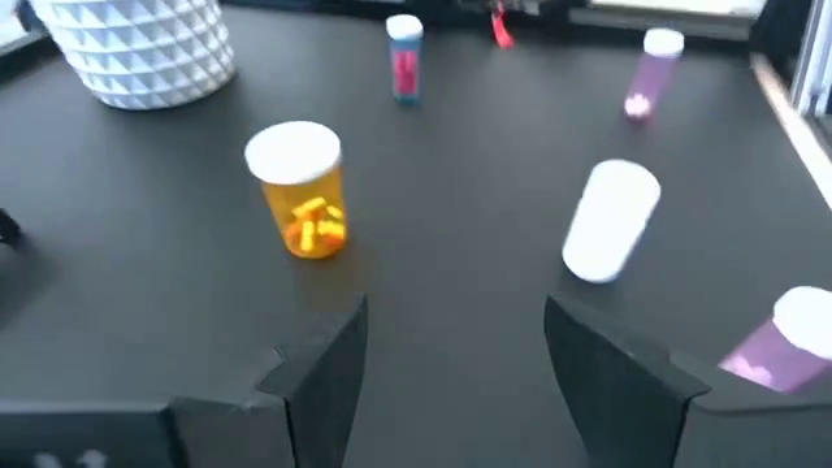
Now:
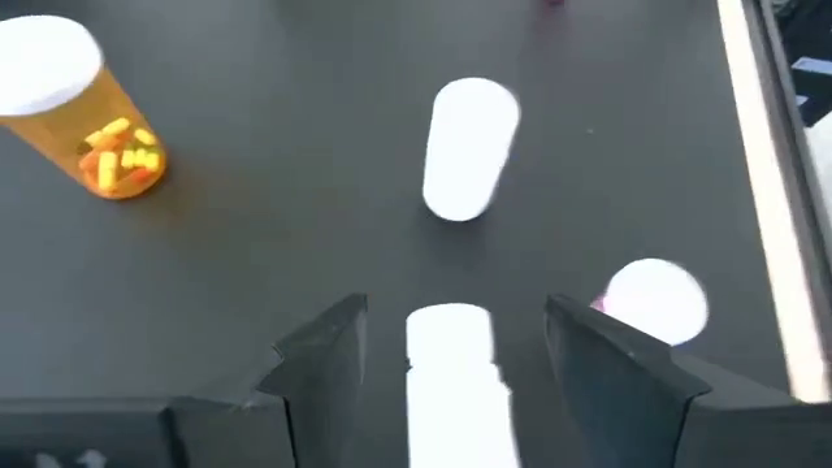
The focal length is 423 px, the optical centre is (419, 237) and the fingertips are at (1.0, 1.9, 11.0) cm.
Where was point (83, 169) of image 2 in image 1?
[290, 234]
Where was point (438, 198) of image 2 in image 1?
[577, 259]
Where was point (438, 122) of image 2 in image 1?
[589, 197]
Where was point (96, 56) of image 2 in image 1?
[333, 151]
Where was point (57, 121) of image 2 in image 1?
[291, 194]
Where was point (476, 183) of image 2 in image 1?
[614, 247]
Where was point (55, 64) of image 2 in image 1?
[307, 155]
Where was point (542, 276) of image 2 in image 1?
[682, 329]
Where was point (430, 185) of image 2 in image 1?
[570, 248]
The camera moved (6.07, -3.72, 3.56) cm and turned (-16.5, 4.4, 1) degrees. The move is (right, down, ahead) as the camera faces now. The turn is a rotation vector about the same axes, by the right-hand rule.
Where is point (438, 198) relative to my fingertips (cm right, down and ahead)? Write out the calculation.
Match in image 1: (577, 259)
Lens distortion: small
With the camera's turn undone = (577, 259) rotated by (16.5, -4.4, -1) degrees = (544, 134)
Parallax in x = 544 - 438 = 106 px
Pixels from centre = 544 - 419 = 125 px
Depth = (focal length × move right - pixels from centre × move ahead) / parallax = (423 × 6.07 - 125 × 3.56) / 106 = (2567.61 - 445) / 106 = 2122.61 / 106 = 20.0 cm
Right of the camera = (x - centre x) × depth / focal length = (438 - 419) × 20.0 / 423 = 0.9 cm
Down from the camera = (y - centre y) × depth / focal length = (198 - 237) × 20.0 / 423 = -1.8 cm
From the fingertips = (right, down, depth) - fingertips = (0.9, -1.8, 20.0) - (1.0, 1.9, 11.0) = (-0.1, -3.7, 9.0) cm
Between the fingers? no
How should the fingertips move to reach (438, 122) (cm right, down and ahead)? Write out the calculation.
Match in image 1: (589, 197)
Lens distortion: small
With the camera's turn undone = (589, 197) rotated by (16.5, -4.4, -1) degrees = (561, 67)
Parallax in x = 561 - 438 = 123 px
Pixels from centre = 561 - 419 = 142 px
Depth = (focal length × move right - pixels from centre × move ahead) / parallax = (423 × 6.07 - 142 × 3.56) / 123 = (2567.61 - 505.52) / 123 = 2062.09 / 123 = 16.8 cm
Right of the camera = (x - centre x) × depth / focal length = (438 - 419) × 16.8 / 423 = 0.8 cm
Down from the camera = (y - centre y) × depth / focal length = (122 - 237) × 16.8 / 423 = -4.6 cm
From the fingertips = (right, down, depth) - fingertips = (0.8, -4.6, 16.8) - (1.0, 1.9, 11.0) = (-0.2, -6.5, 5.8) cm
Between the fingers? no
